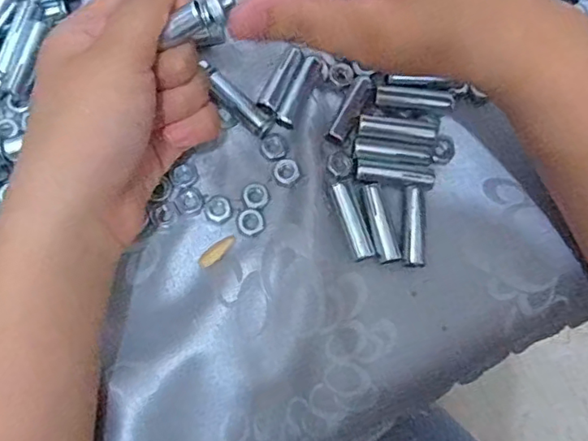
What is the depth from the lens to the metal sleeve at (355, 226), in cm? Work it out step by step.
Edges: (337, 181), (367, 259)
Real span across the view ≈ 4.1 cm
Span in the image = √((367 - 337)² + (259 - 181)²) = 84 px
Focal length ≈ 560 px
Distance from the camera = focal length · real span / span in the image = 560 · 4.1 / 84 = 27.3 cm
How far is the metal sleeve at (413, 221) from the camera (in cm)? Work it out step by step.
Edges: (414, 186), (413, 267)
Real span across the view ≈ 4.0 cm
Span in the image = √((414 - 413)² + (267 - 186)²) = 81 px
Distance from the camera = focal length · real span / span in the image = 560 · 4.0 / 81 = 27.7 cm
